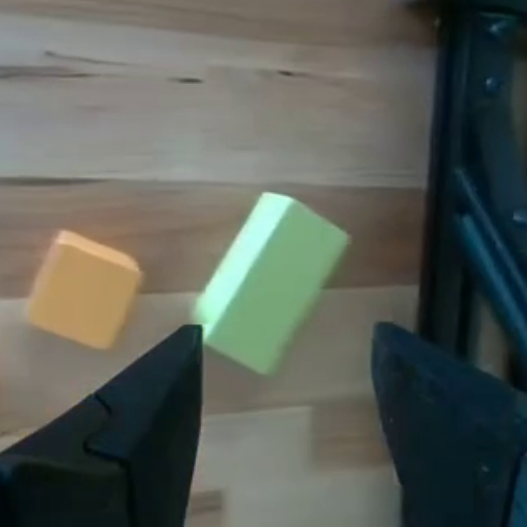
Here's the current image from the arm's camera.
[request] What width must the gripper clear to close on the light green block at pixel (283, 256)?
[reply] 4 cm
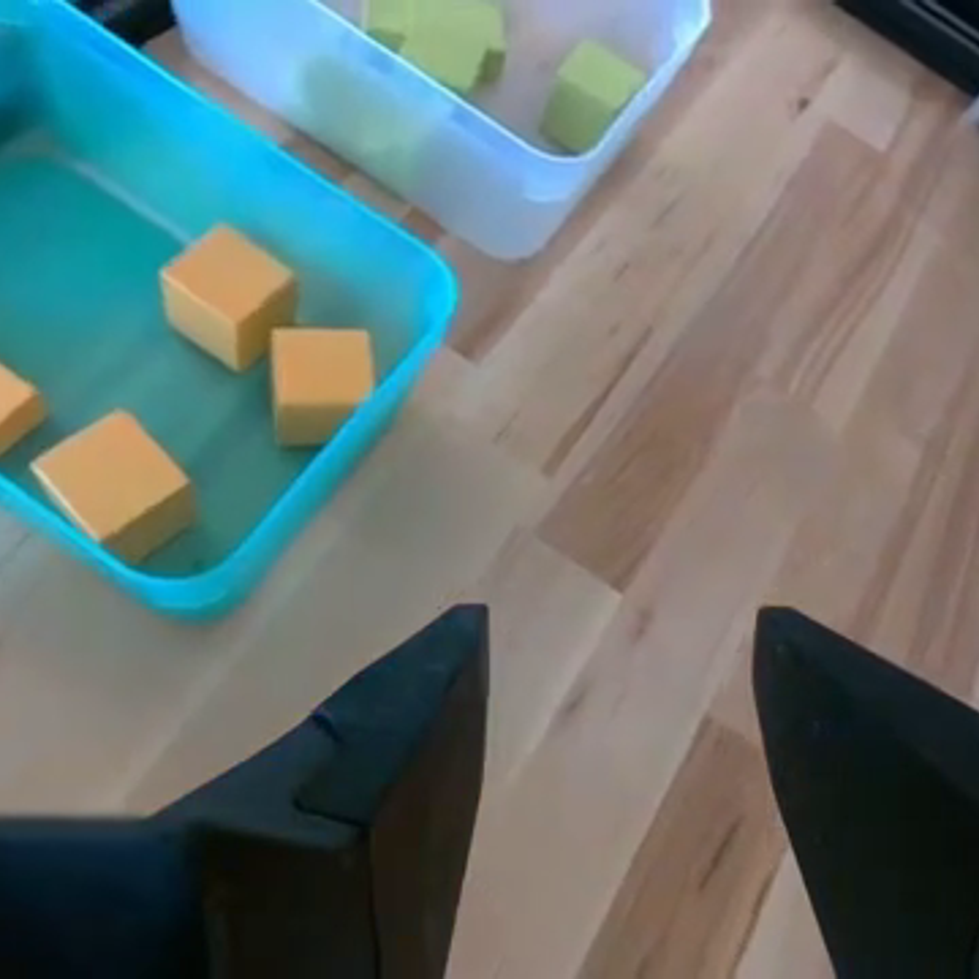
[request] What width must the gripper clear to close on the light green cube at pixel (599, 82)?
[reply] 3 cm
